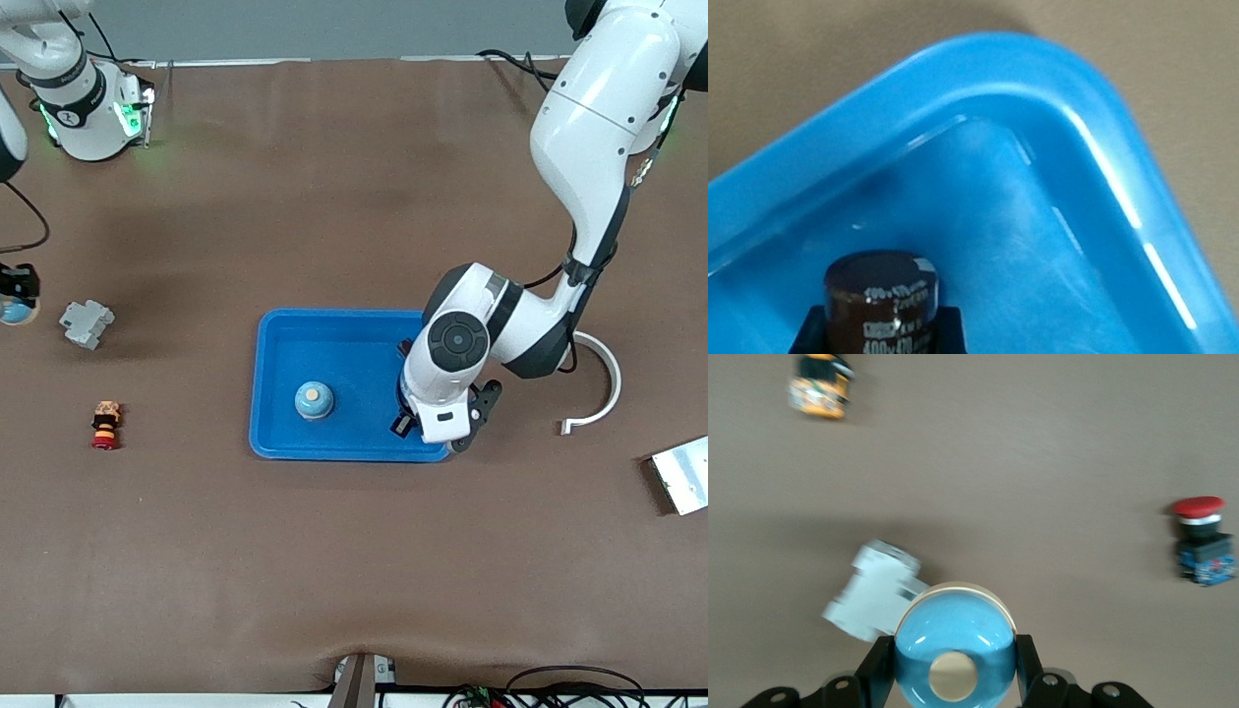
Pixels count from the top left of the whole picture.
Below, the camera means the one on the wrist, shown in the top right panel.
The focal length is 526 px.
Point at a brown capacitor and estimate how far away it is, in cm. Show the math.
Position in the image: (882, 349)
Opposite edges: (828, 353), (934, 353)
Apparent size = 934 - 828 = 106 px
Actual size ~ 2.7 cm
Distance = focal length * actual size / apparent size = 526 * 2.7 / 106 = 13.4 cm
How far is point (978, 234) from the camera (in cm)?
15.7
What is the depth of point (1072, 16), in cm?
14.5
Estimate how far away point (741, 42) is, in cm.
14.5
